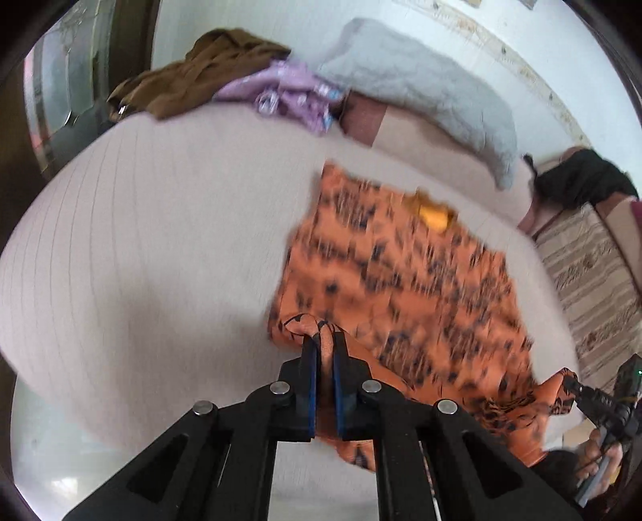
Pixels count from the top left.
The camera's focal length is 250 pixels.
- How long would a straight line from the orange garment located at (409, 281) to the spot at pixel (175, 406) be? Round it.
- 12 inches
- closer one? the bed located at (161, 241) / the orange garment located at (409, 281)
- Closer: the bed
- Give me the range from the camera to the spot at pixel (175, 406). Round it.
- That's 7 inches.
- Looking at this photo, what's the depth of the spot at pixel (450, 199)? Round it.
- It's about 22 inches away.
